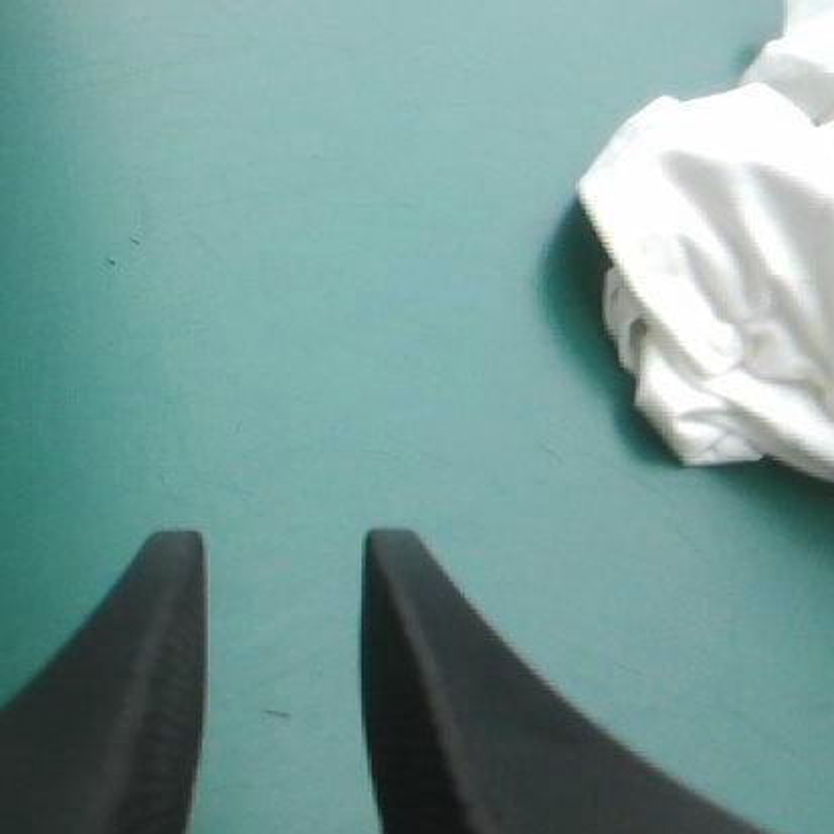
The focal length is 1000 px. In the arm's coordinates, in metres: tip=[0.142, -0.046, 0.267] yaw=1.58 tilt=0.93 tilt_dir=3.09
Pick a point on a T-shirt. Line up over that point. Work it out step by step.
T-shirt: pixel (786, 247)
Spot straight below the gripper: (244, 821)
Gap right in the picture ~ 0.191 m
Gap up in the picture ~ 0.175 m
Picture right, in the arm's axes = (cos(yaw), sin(yaw)) = (cos(1.58), sin(1.58)) = (-0.009, 1.000)
Picture up, in the arm's axes = (-sin(yaw), cos(yaw)) = (-1.000, -0.009)
Move = gap right * picture right + gap up * picture up = 0.191 * (-0.009, 1.000) + 0.175 * (-1.000, -0.009) = (-0.177, 0.189) m
Goal = tip + move = (0.142, -0.046) + (-0.177, 0.189) = (-0.035, 0.143) m
Distance to move = sqrt((-0.177)**2 + 0.189**2) = 0.259 m
Already lined up (within 0.02 m)? 0.259 >= 0.02, so no
